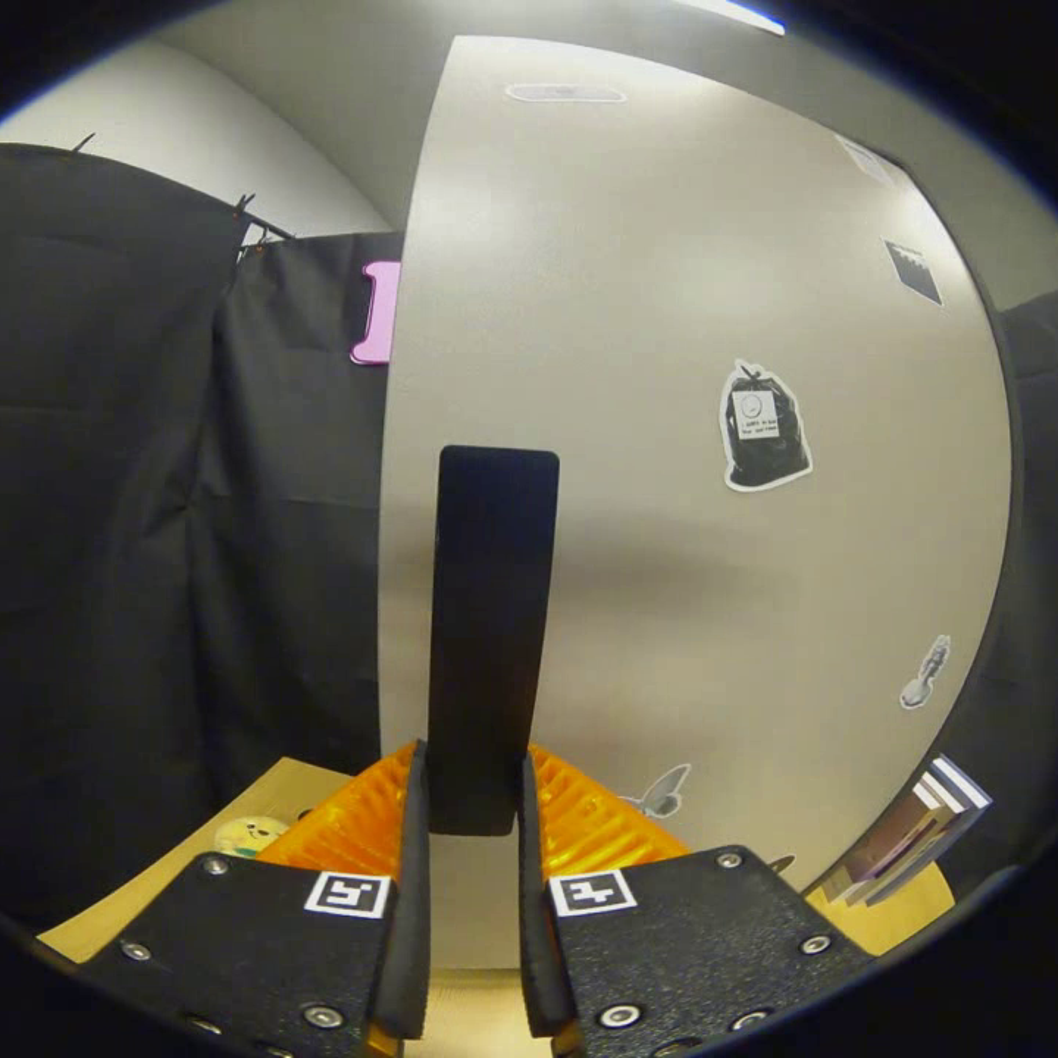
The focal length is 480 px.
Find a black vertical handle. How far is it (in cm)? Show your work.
Pixel: (492, 617)
Endpoints: (432, 639), (542, 646)
Apparent span = √((542 - 432)² + (646 - 639)²) = 110 px
Real span ≈ 2.9 cm
Depth = focal length · real span / apparent span = 480 · 2.9 / 110 = 12.7 cm
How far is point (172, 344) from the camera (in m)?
0.77
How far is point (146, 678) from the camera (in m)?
0.73
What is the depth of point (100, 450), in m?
0.66
